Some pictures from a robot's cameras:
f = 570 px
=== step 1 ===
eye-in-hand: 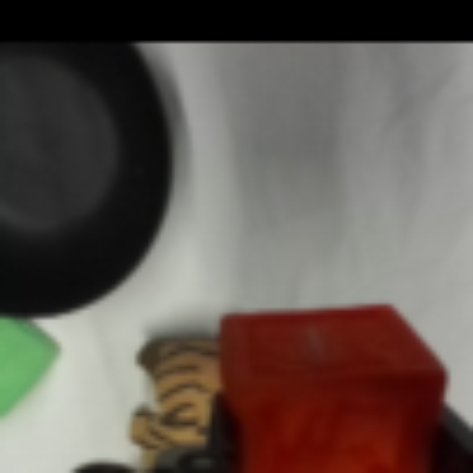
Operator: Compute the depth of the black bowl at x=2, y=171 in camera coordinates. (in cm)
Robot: 36.1 cm
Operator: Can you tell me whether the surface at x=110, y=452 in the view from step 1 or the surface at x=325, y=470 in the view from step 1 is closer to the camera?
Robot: the surface at x=325, y=470 in the view from step 1
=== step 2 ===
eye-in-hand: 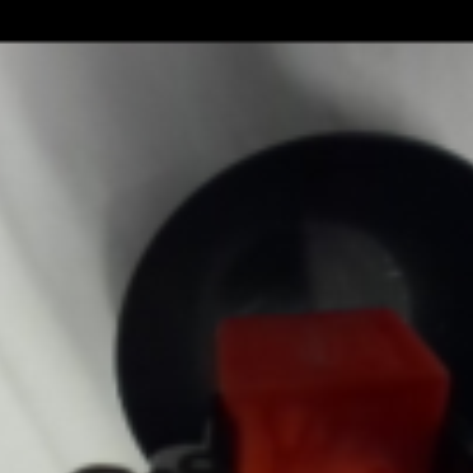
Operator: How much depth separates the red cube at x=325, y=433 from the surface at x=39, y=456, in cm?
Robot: 15.7 cm
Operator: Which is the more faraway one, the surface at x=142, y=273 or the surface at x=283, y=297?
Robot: the surface at x=283, y=297
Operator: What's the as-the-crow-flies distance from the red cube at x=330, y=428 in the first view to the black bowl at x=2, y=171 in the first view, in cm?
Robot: 29.7 cm
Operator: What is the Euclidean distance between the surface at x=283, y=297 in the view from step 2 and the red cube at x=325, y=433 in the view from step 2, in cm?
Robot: 14.7 cm
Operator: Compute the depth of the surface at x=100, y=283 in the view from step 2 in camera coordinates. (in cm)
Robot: 27.5 cm
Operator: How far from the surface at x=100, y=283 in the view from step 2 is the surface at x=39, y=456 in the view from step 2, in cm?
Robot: 10.3 cm
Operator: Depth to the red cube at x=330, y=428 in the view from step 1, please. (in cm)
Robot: 13.1 cm
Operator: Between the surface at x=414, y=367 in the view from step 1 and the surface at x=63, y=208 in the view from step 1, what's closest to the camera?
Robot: the surface at x=414, y=367 in the view from step 1
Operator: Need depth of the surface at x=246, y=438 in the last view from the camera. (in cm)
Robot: 12.9 cm
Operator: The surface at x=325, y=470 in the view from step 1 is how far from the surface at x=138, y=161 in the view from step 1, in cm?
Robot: 25.0 cm
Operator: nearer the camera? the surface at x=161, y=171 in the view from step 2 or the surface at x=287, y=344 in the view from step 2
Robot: the surface at x=287, y=344 in the view from step 2
